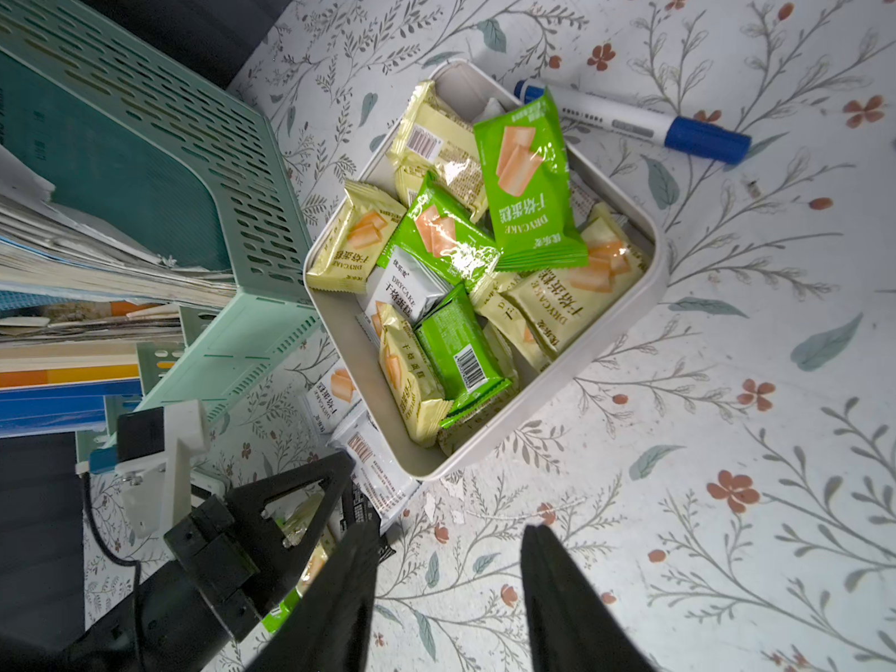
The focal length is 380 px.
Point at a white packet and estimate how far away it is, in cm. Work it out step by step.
Pixel: (388, 486)
Endpoints: (341, 423), (402, 509)
Apparent size = sqrt((402 - 341)^2 + (509 - 423)^2) = 105 px
Actual size ≈ 8.2 cm
Depth = focal length * actual size / apparent size = 380 * 8.2 / 105 = 29.7 cm
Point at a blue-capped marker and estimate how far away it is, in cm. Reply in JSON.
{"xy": [690, 136], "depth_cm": 20.1}
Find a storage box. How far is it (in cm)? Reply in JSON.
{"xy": [466, 87], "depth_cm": 25.5}
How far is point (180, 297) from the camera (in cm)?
26.2
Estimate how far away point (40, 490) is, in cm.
61.2
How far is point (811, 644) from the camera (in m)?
0.169
